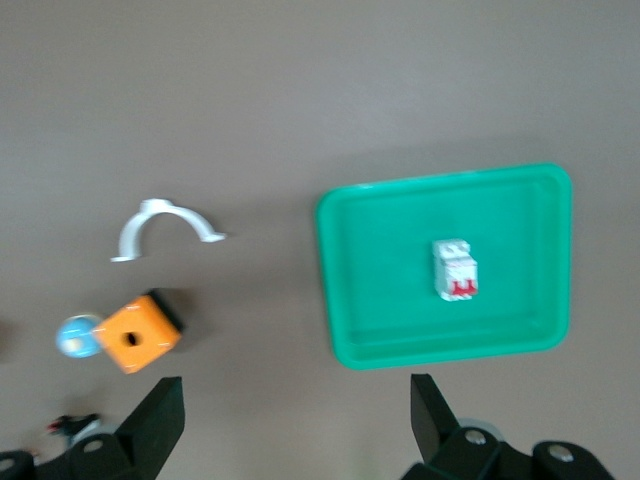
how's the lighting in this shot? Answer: dim and soft, with faint shadows
So which is further, the spot at (456, 270) or point (411, 325)? Answer: point (411, 325)
How far does point (140, 212) lie from the point of view of this shot (cm)? No need to be exact. Number only. Answer: 54
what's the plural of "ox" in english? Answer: oxen
What's the 3D distance point (140, 212) to the green tray at (341, 289) (cm)? No need to be exact. Number only. Answer: 30
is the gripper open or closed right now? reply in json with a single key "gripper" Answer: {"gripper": "open"}
What is the true 3D distance from point (491, 117) to the spot at (456, 270) (cm)? No need to be exact. Number only. Answer: 21
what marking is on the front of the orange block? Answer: a dark round spot
